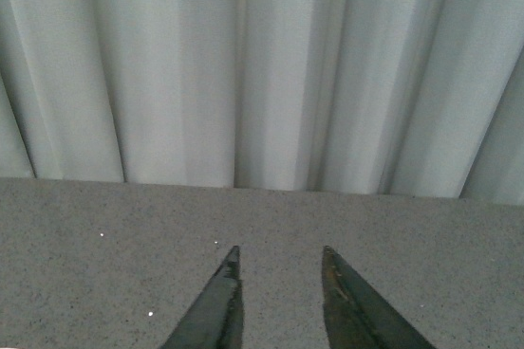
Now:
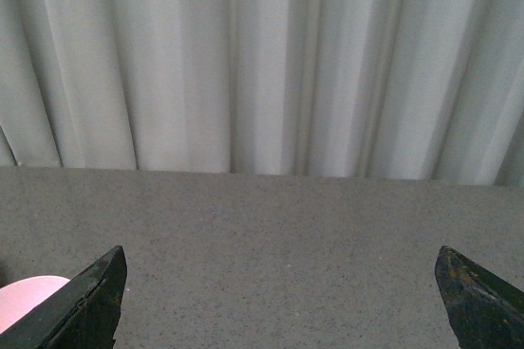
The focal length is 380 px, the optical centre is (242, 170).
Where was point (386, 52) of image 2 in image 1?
[425, 49]
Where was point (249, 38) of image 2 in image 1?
[262, 29]
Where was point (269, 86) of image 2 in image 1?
[284, 88]
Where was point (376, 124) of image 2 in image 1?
[405, 133]
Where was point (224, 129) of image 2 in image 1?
[228, 137]
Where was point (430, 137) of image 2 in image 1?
[470, 150]
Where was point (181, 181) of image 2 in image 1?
[177, 198]
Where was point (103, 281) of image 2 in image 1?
on the gripper
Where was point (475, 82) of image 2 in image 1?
out of view
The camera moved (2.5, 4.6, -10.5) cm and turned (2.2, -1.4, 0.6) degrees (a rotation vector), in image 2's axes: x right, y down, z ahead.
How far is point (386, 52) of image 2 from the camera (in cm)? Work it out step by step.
In image 1: (425, 49)
Lens distortion: small
With the camera's turn undone = (425, 49) rotated by (-2.2, 1.4, -0.6) degrees = (433, 62)
Shift in x = 433 - 386 = 47 px
Pixels from centre = 433 - 242 = 191 px
Depth = (focal length * move right - pixels from centre * move ahead) / shift = (380 * 2.5 - 191 * (-10.5)) / 47 = (950 - (-2005.5)) / 47 = 2955.5 / 47 = 62.9 cm
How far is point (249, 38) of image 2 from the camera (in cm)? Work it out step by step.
In image 1: (262, 29)
Lens distortion: small
With the camera's turn undone = (262, 29) rotated by (-2.2, 1.4, -0.6) degrees = (270, 45)
Shift in x = 270 - 249 = 21 px
Pixels from centre = 270 - 242 = 28 px
Depth = (focal length * move right - pixels from centre * move ahead) / shift = (380 * 2.5 - 28 * (-10.5)) / 21 = (950 - (-294)) / 21 = 1244 / 21 = 59.2 cm
